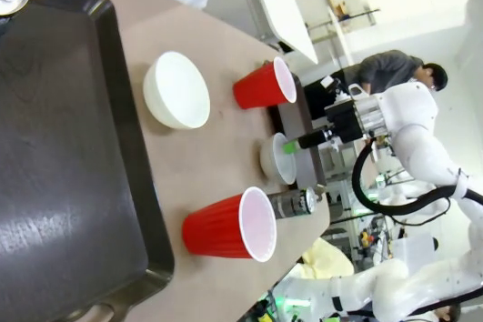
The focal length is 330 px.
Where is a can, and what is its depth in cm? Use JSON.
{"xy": [296, 202], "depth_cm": 58.7}
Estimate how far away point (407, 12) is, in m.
3.300
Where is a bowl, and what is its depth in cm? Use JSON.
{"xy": [176, 91], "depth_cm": 41.6}
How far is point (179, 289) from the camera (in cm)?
43.0
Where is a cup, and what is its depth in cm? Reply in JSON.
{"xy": [234, 227], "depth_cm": 39.2}
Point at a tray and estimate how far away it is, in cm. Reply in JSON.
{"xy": [46, 226], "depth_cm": 28.5}
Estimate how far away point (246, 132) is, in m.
0.675
